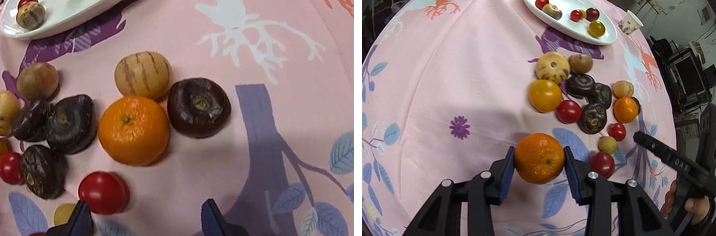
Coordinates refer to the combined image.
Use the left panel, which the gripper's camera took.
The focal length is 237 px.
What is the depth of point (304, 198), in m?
0.128
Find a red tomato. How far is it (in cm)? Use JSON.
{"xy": [103, 193], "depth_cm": 14.9}
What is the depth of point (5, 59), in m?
0.260
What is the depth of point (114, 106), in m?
0.148
